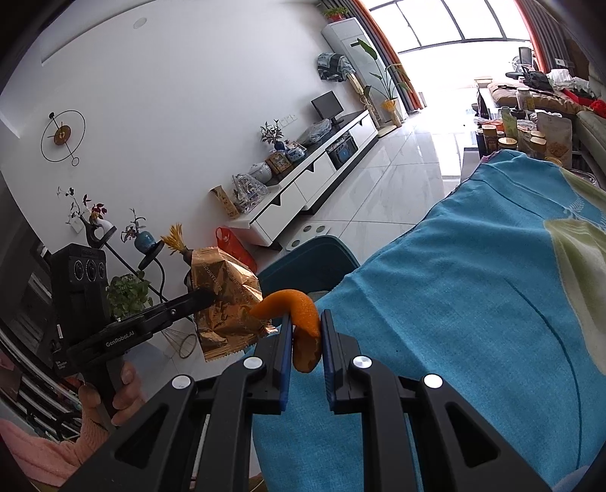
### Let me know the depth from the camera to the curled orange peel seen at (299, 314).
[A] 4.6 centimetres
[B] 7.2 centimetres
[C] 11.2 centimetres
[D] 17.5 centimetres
[C] 11.2 centimetres

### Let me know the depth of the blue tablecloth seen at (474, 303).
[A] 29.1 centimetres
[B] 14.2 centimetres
[B] 14.2 centimetres

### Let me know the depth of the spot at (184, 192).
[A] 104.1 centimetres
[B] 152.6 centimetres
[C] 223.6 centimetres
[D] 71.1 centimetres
[B] 152.6 centimetres

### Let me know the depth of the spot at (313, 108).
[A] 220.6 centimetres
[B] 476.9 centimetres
[A] 220.6 centimetres

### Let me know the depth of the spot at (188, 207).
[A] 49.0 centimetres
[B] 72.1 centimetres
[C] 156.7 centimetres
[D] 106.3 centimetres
[C] 156.7 centimetres

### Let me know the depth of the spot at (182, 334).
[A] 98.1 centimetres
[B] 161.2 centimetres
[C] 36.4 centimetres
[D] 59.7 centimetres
[B] 161.2 centimetres

